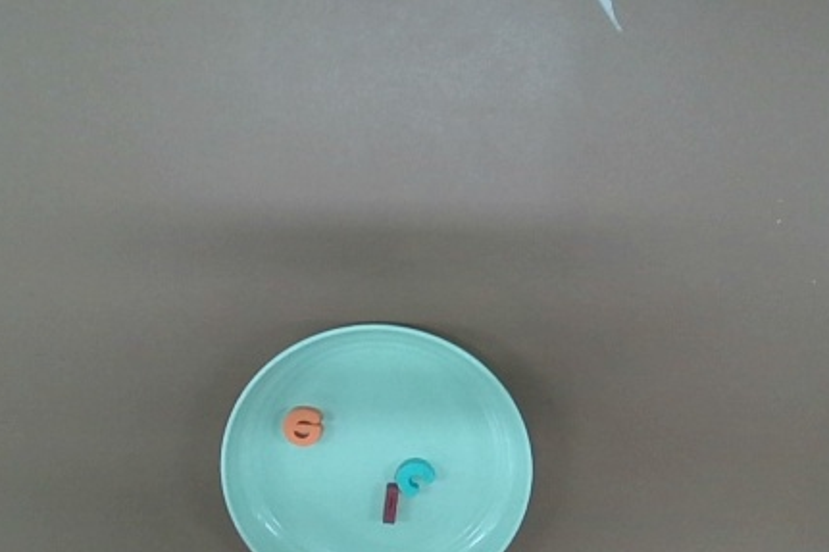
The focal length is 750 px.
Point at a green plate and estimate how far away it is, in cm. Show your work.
Pixel: (401, 393)
Endpoints: (222, 467), (531, 467)
Size in pixels = 531 - 222 = 309 px
True size ≈ 19.6 cm
Depth = focal length * true size / size in pixels = 750 * 19.6 / 309 = 47.6 cm
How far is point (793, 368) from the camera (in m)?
0.485
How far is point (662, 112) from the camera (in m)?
0.447
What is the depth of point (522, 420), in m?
0.463
